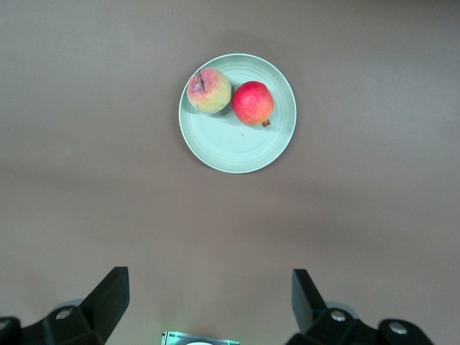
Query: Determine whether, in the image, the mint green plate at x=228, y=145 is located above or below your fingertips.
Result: In the image, the mint green plate at x=228, y=145 is above the fingertips.
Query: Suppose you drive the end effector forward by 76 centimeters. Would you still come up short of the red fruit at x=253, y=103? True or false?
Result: False.
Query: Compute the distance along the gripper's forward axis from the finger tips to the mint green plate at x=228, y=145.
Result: Estimated 41.7 centimeters.
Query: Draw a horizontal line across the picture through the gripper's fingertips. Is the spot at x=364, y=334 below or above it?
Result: The spot at x=364, y=334 appears below the gripper's fingertips in the picture.
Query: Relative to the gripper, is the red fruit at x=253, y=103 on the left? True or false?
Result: False.
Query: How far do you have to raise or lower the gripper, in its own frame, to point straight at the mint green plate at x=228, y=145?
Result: Go 6.9 centimeters up.
